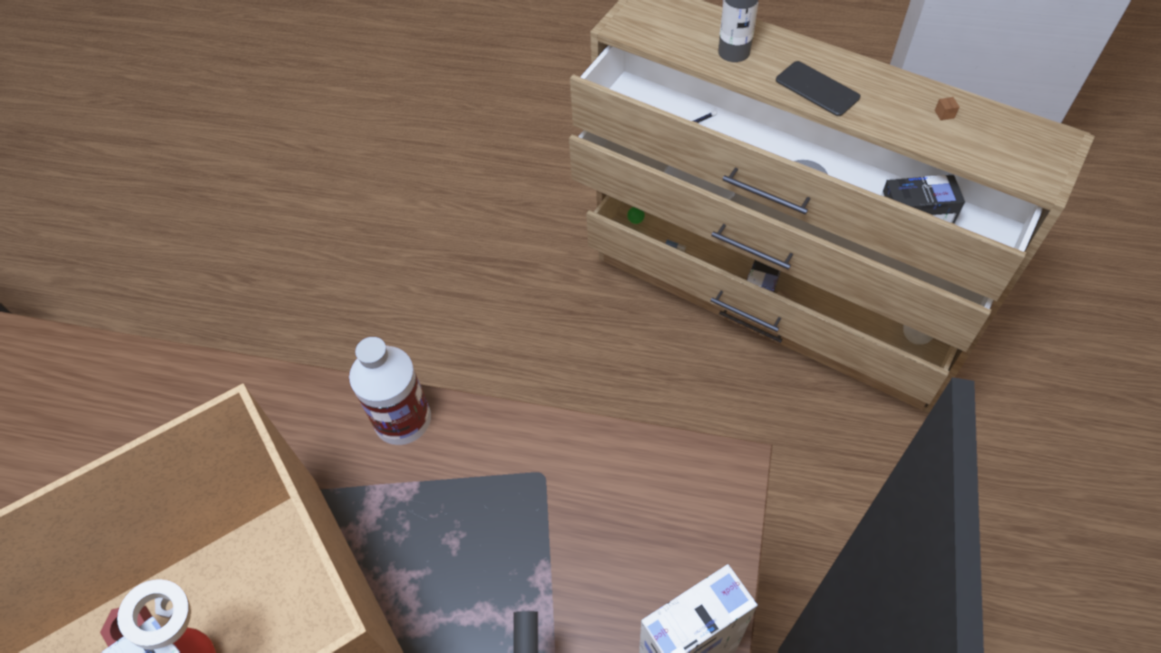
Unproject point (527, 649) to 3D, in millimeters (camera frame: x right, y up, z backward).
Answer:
(-45, -277, -747)

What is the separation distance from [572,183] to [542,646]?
1.690 metres

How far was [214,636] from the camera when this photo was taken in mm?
878

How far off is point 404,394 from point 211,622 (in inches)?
11.82

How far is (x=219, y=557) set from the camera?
0.923 meters

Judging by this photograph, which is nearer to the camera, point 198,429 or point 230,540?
point 198,429

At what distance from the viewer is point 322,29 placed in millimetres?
2801

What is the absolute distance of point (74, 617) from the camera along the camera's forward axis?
888 millimetres

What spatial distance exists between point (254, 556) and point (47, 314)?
1674 millimetres

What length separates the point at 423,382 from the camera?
2071 millimetres

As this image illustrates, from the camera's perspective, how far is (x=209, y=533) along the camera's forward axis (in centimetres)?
91.6

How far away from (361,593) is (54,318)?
1848 mm

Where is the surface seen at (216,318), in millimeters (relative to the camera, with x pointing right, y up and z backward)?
(-918, 19, -2195)

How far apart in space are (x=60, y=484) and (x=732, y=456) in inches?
25.61

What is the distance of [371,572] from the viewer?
2.987 feet

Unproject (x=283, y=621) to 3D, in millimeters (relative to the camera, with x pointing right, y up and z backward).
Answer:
(-301, -299, -883)

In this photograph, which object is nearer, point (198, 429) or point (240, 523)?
point (198, 429)

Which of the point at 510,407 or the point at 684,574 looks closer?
the point at 684,574

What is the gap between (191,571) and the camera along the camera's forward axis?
91.5cm

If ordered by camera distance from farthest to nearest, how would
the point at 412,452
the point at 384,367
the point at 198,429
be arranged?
the point at 412,452, the point at 384,367, the point at 198,429

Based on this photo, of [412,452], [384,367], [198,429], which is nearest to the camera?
[198,429]

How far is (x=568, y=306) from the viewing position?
2.174 meters

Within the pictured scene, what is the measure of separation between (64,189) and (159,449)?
2063mm
